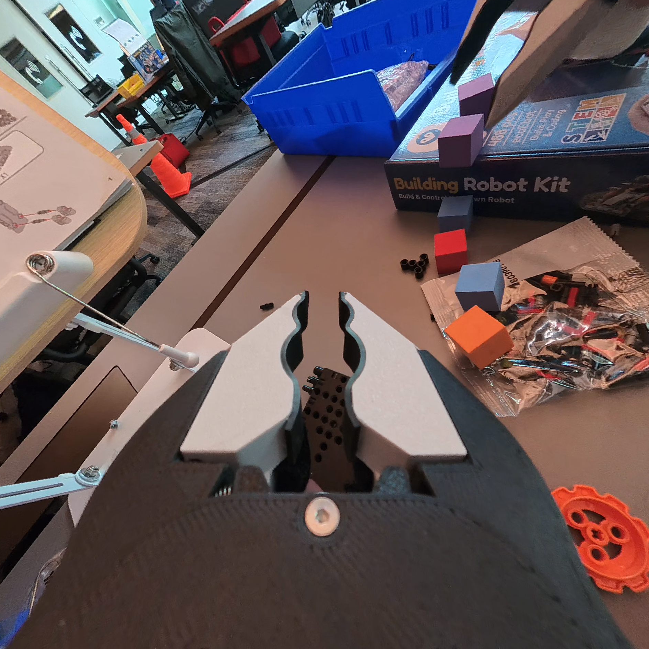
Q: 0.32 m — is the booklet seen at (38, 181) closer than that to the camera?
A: yep
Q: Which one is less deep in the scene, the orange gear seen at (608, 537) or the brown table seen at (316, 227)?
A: orange gear
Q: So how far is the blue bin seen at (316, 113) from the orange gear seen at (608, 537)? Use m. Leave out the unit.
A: 0.483
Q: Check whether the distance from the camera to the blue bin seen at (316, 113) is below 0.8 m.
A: yep
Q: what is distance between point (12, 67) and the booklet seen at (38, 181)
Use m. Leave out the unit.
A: 8.121
